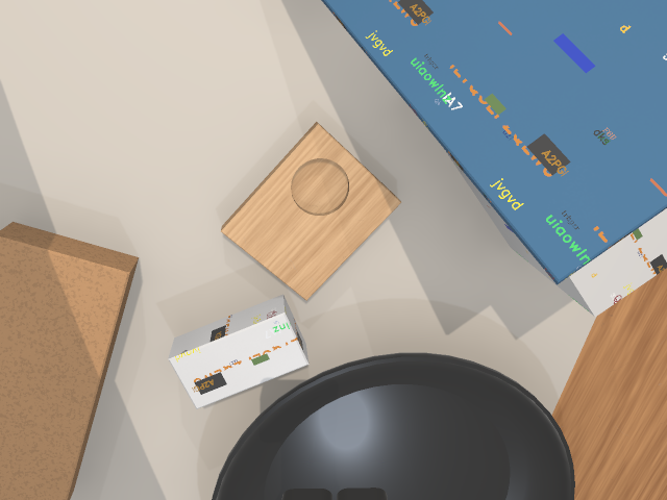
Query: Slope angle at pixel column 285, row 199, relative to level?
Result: 0°
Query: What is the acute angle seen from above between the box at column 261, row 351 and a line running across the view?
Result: 21°
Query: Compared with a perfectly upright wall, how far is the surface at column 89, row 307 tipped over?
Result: 90°
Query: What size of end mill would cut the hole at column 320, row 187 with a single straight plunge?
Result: 2.6 cm
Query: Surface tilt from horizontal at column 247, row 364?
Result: 0°
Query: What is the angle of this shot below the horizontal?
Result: 70°
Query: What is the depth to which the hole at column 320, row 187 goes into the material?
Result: 0.4 cm
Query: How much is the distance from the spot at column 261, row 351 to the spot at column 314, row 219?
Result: 6.5 cm
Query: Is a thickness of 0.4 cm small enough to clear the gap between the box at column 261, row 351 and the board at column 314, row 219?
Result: Yes
